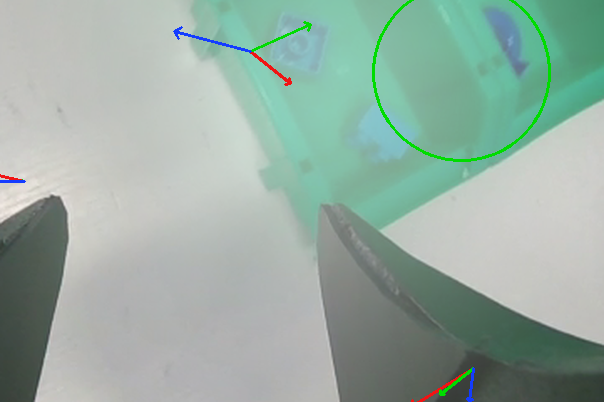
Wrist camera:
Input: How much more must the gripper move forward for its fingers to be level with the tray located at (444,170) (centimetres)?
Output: 14.4 centimetres
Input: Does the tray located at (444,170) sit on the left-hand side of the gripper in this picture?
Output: nope
